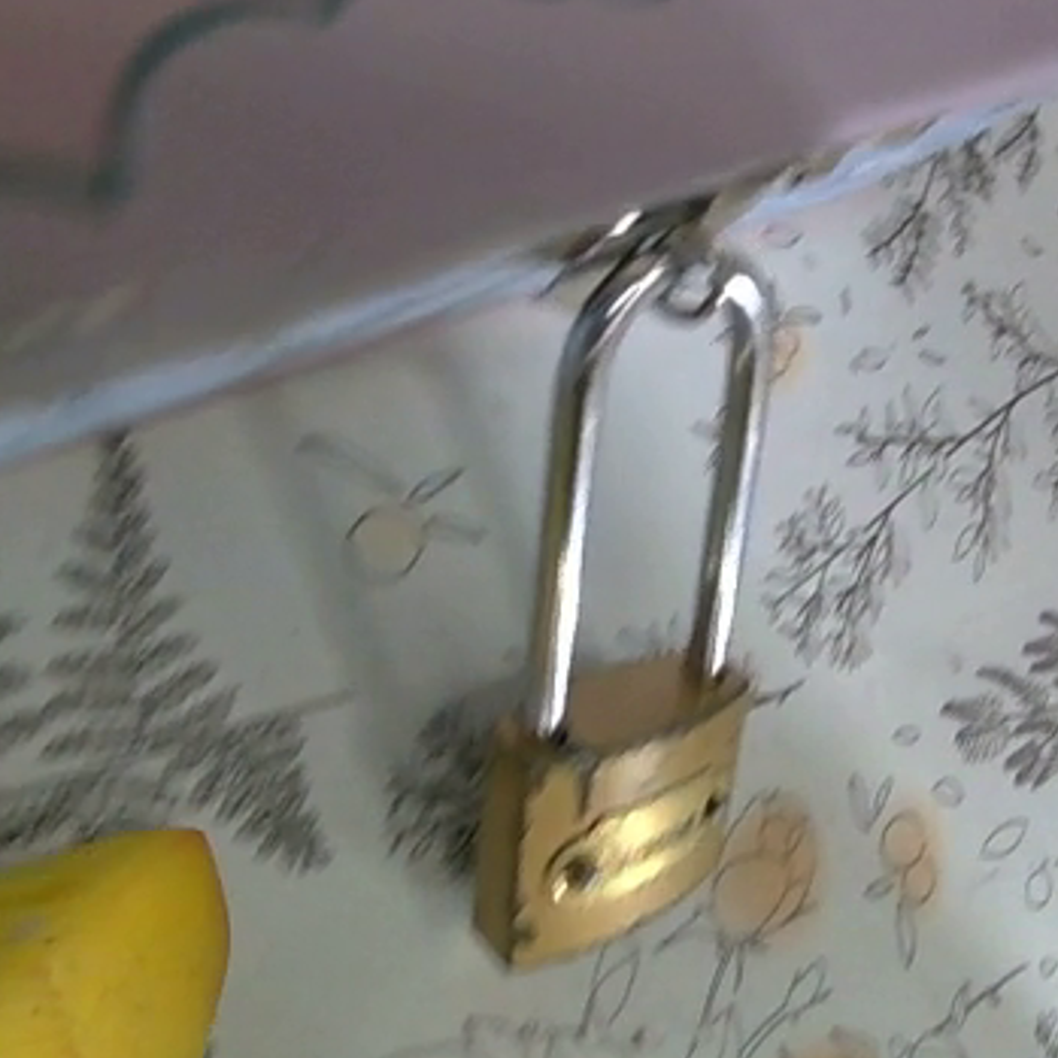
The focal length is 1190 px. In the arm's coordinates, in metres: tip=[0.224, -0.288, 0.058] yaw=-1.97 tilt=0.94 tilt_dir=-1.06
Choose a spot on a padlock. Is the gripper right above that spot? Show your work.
Padlock: pixel (607, 807)
Where the gripper would land: (543, 853)
Error right in the picture: about 0.005 m
Error up in the picture: about 0.004 m
Picture right, in the arm's axes = (cos(yaw), sin(yaw)) = (cos(-1.97), sin(-1.97)) = (-0.389, -0.921)
Picture up, in the arm's axes = (-sin(yaw), cos(yaw)) = (0.921, -0.389)
Move = error right * picture right + error up * picture up = 0.005 * (-0.389, -0.921) + 0.004 * (0.921, -0.389) = (0.002, -0.006) m
New position = tip + move = (0.224, -0.288) + (0.002, -0.006) = (0.226, -0.294) m
Distance to move = sqrt(0.002^2 + (-0.006)^2) = 0.006 m
Lined up (within 0.02 m)? 0.006 < 0.02, so yes
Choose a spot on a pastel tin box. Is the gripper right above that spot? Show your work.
Pastel tin box: pixel (325, 80)
Where the gripper would land: (543, 853)
Error right in the picture: about -0.049 m
Error up in the picture: about 0.038 m
Picture right, in the arm's axes = (cos(yaw), sin(yaw)) = (cos(-1.97), sin(-1.97)) = (-0.389, -0.921)
Picture up, in the arm's axes = (-sin(yaw), cos(yaw)) = (0.921, -0.389)
Move = error right * picture right + error up * picture up = -0.049 * (-0.389, -0.921) + 0.038 * (0.921, -0.389) = (0.054, 0.030) m
New position = tip + move = (0.224, -0.288) + (0.054, 0.030) = (0.278, -0.258) m
Distance to move = sqrt(0.054^2 + 0.030^2) = 0.062 m
Lined up (within 0.02 m)? 0.062 >= 0.02, so no
